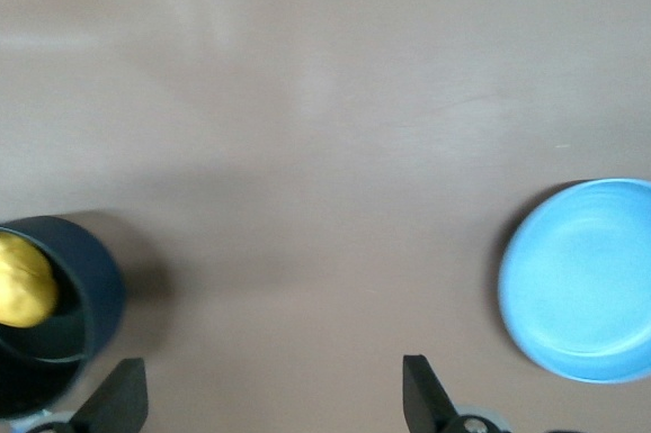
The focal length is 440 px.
Prompt: can u tell if the yellow potato located at <11, 287> is left or right of gripper
Return JSON.
Response: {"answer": "left"}

Prompt: How far must the jaws travel forward to reach the level of the yellow potato located at <11, 287> in cm? Return JSON.
Response: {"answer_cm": 21.7}

